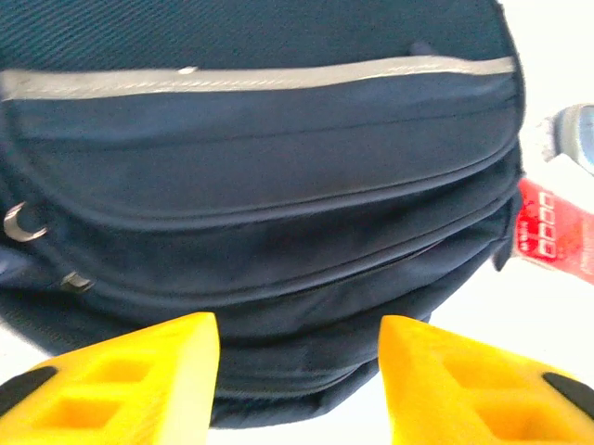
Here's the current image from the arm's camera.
<question>As seen in the photo, which lies farther from the camera: the spot at [70, 180] or the spot at [263, 242]?</question>
<answer>I think the spot at [263, 242].</answer>
<question>Let me know the depth of the spot at [329, 420].</question>
<answer>That's 23cm.</answer>
<question>distance from camera to the backpack at [261, 185]?</question>
<answer>Close to 14cm.</answer>
<question>camera to the spot at [45, 390] distance pls</question>
<answer>6cm or so.</answer>
<question>Range to the spot at [55, 41]?</question>
<answer>Looks like 12cm.</answer>
<question>how far between the backpack at [261, 185] and the spot at [329, 420]</question>
<answer>About 17cm apart.</answer>
<question>Give me the range from the camera to the spot at [216, 103].</question>
<answer>14cm.</answer>
